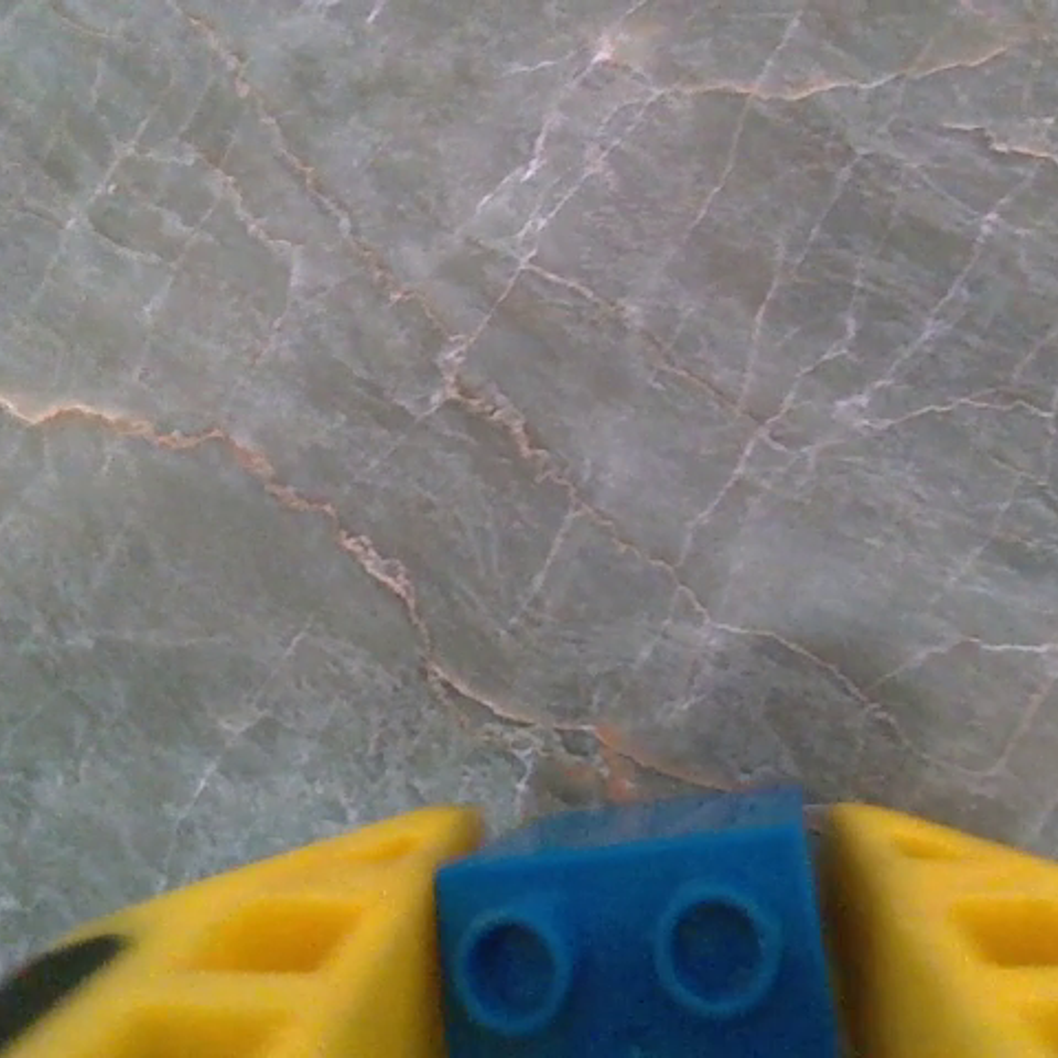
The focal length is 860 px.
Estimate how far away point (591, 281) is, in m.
0.12
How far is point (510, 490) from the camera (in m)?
0.12
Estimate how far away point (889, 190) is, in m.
0.12
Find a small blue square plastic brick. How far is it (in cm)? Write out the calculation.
Location: (640, 931)
Endpoints: (442, 956), (819, 922)
Apparent span = sqrt((819 - 442)^2 + (956 - 922)^2) = 379 px
Real span ≈ 3.2 cm
Distance from the camera = focal length * real span / apparent span = 860 * 3.2 / 379 = 7.3 cm
